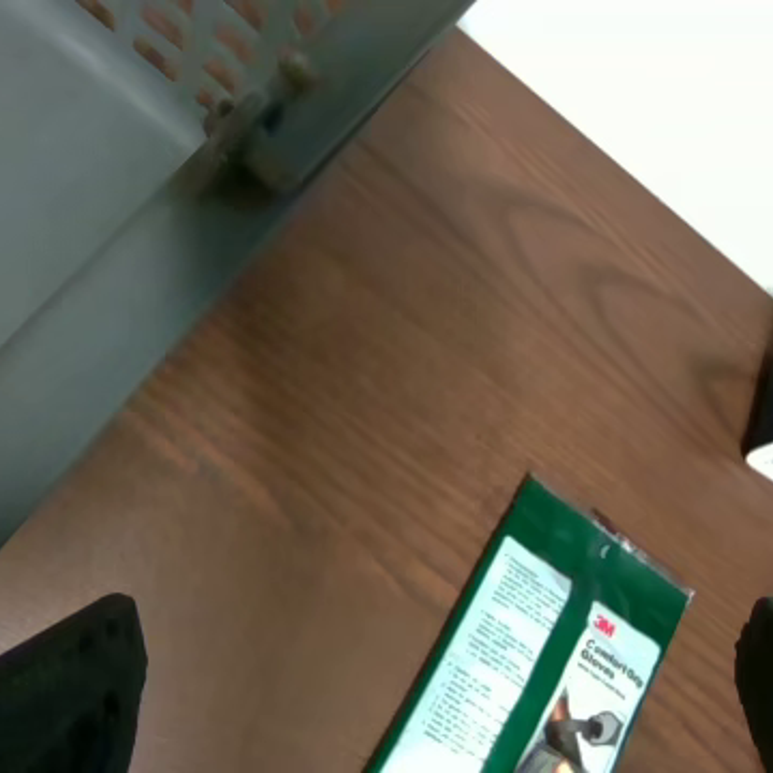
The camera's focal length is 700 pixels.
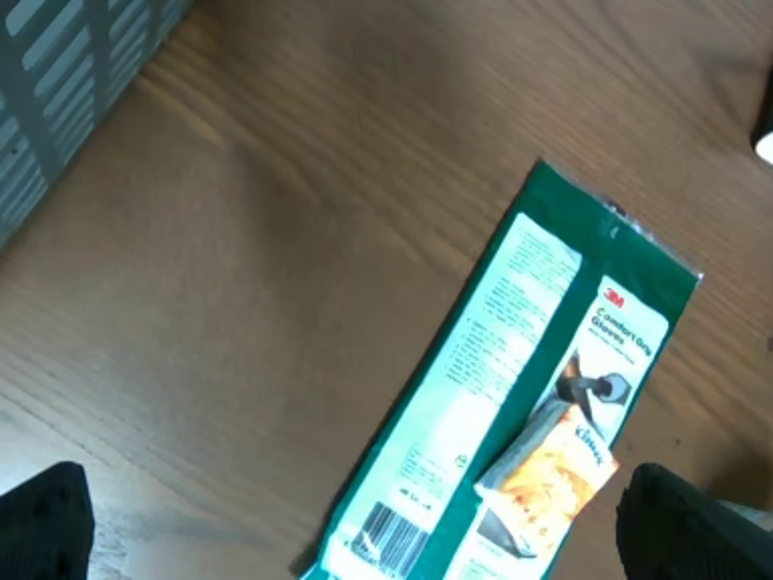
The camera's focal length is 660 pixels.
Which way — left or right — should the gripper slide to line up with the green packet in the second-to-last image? right
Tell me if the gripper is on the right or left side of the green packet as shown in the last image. left
